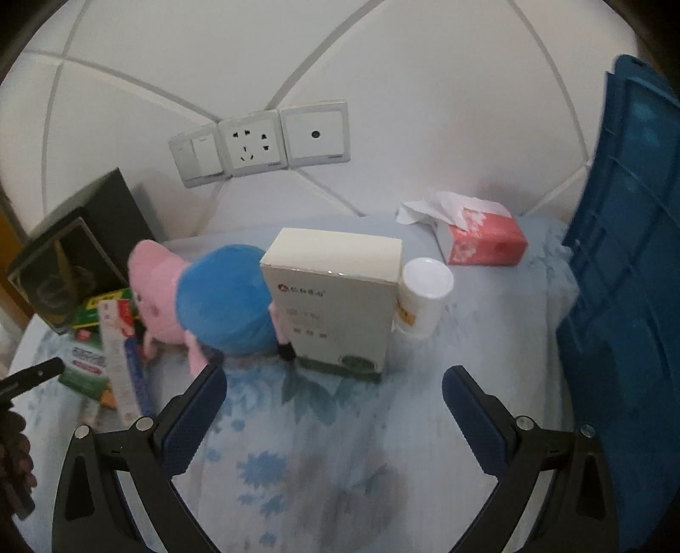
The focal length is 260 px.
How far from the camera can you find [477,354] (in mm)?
233

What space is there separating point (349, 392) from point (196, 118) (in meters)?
0.38

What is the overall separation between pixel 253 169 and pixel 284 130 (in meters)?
0.07

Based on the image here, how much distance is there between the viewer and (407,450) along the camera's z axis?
186 millimetres

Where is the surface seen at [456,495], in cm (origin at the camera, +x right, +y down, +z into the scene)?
(10.1, 17.0, 15.1)

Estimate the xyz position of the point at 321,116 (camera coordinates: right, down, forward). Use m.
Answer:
(-0.016, -0.217, 0.274)

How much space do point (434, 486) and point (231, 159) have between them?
0.43m

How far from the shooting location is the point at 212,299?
19.5cm

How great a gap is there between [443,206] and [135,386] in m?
0.41

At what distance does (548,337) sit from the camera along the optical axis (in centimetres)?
22.7

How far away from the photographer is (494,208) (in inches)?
11.81

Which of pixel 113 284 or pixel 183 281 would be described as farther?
pixel 113 284

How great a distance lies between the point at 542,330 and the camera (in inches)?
9.24

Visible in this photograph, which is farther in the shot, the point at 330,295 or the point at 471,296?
the point at 471,296

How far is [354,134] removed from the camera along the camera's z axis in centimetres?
29.7

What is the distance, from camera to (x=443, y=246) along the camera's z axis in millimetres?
321

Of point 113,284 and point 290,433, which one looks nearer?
point 290,433

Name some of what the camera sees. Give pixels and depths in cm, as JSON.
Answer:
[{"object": "white box", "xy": [336, 298], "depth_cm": 14.5}]
